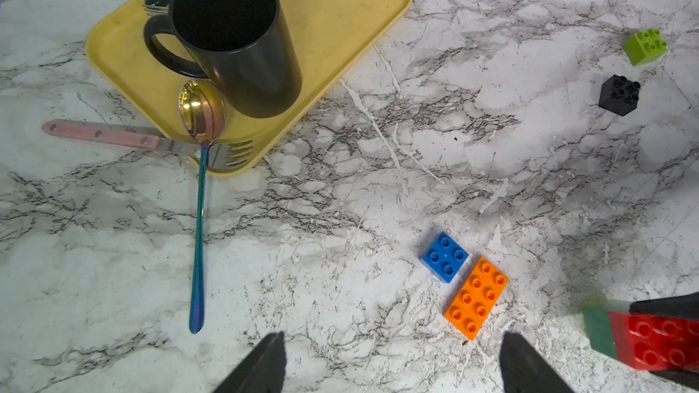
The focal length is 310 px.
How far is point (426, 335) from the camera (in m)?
0.272
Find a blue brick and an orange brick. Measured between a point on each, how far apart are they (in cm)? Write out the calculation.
Blue brick: at (444, 256), depth: about 27.4 cm
Orange brick: at (476, 298), depth: about 27.5 cm
Gap in the image plane: about 4.6 cm
Depth gap = 27.5 - 27.4 = 0.1 cm
Straight-line distance = sqrt(gap in the image plane^2 + depth gap^2) = sqrt(4.6^2 + 0.1^2) = 4.6 cm
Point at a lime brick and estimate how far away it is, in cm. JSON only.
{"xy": [646, 46], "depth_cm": 35.8}
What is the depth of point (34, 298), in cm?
25.3
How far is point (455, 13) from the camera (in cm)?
36.6
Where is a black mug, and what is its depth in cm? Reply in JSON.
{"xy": [233, 36], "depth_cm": 29.1}
